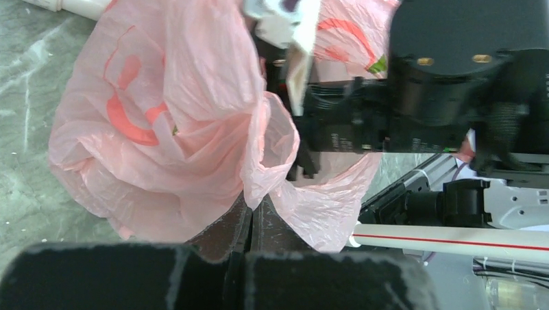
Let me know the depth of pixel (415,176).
59.0 cm
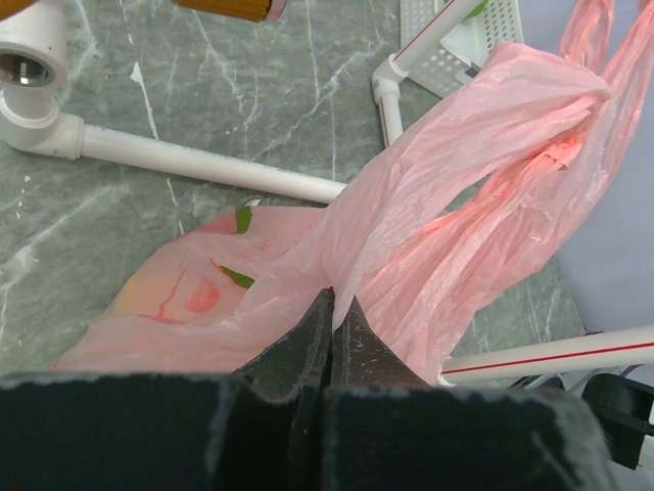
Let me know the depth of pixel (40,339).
31.5 cm
